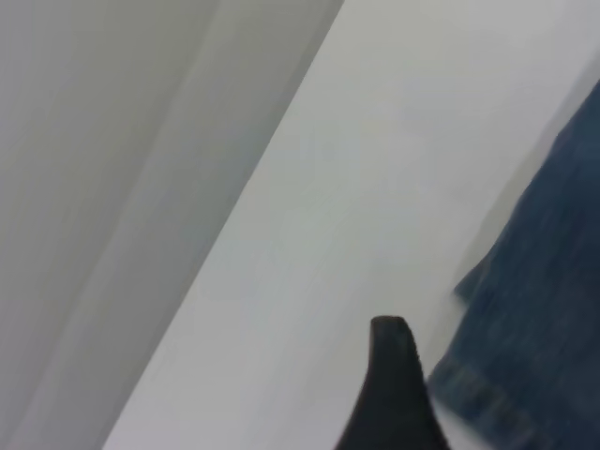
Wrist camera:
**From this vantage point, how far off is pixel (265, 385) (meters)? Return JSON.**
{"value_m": 0.273}

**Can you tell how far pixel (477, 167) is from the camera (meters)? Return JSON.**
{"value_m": 0.234}

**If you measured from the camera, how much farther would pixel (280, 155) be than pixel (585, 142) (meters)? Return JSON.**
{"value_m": 0.099}

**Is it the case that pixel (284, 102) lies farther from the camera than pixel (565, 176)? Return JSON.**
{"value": true}

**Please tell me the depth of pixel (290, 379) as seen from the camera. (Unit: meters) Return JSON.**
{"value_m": 0.265}

